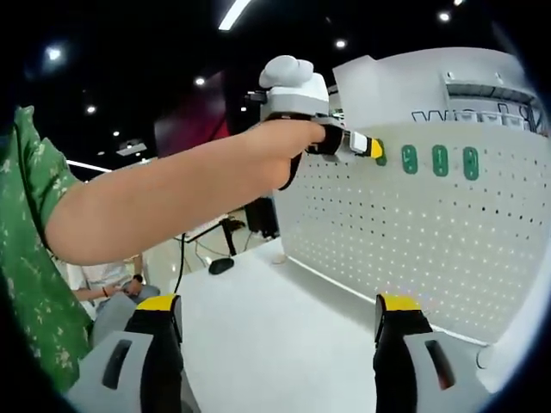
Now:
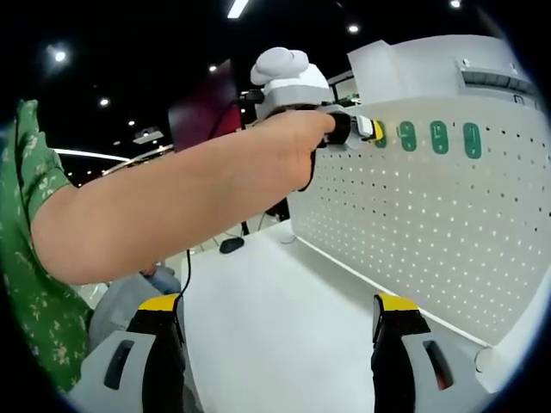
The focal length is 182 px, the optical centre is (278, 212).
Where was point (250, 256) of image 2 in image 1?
[240, 276]
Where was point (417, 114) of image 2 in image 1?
[419, 138]
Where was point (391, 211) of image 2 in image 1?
[389, 231]
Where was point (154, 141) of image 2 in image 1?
[137, 153]
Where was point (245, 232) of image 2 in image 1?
[233, 253]
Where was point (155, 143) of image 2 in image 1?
[138, 155]
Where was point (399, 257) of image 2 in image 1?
[397, 274]
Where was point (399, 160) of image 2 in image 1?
[400, 181]
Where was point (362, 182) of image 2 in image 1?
[359, 203]
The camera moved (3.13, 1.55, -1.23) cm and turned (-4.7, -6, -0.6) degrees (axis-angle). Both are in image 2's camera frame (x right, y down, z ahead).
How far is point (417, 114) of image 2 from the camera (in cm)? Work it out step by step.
In image 1: (419, 138)
Lens distortion: too large to triangulate
Depth ≈ 16.8 cm
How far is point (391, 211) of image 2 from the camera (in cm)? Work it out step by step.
In image 1: (389, 231)
Lens distortion: too large to triangulate
Depth ≈ 27.2 cm
